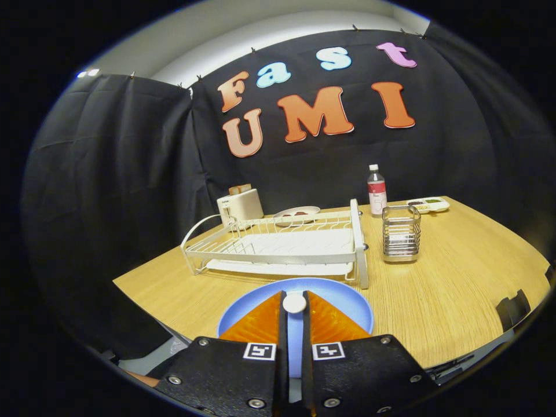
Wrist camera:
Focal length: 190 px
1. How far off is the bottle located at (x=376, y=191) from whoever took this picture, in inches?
Approximately 21.2 in.
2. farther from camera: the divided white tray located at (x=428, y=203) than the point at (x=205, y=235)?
No
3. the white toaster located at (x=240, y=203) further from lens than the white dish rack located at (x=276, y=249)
Yes
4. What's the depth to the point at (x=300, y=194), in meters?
Around 0.960 m.
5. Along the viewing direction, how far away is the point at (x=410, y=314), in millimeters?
It's roughly 159 mm from the lens.
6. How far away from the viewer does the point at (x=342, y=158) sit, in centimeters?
82.0 cm.
